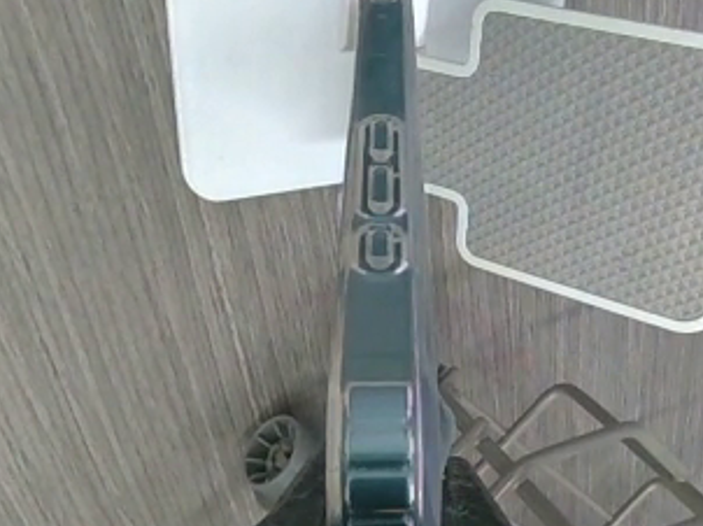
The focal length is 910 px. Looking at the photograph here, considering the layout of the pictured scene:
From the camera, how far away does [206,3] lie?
0.787 ft

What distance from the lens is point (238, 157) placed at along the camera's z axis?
0.26m

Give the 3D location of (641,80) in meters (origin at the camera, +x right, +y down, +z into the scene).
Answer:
(0.059, -0.037, 0.186)

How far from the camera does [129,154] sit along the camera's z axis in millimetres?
255

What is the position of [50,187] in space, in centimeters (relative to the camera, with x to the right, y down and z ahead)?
(-8.0, -2.0, 25.0)

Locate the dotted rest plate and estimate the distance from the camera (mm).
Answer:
(604, 166), 197 mm

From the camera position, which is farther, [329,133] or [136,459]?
[136,459]

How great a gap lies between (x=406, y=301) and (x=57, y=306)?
18.5 centimetres

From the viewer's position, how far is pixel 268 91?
256mm

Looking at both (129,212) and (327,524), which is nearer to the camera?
(327,524)

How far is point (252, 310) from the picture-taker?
293 millimetres

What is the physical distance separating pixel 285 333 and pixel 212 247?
42mm

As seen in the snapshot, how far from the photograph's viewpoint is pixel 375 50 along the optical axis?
0.517 feet

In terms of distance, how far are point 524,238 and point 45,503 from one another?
0.589 feet

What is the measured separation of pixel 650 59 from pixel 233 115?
11.7 centimetres

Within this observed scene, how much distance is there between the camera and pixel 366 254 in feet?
0.36

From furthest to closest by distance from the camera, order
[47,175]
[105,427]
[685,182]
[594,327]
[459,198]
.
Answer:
[594,327], [105,427], [47,175], [459,198], [685,182]

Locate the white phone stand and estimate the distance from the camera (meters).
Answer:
(261, 59), 0.251 meters

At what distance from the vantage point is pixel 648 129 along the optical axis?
18.8cm
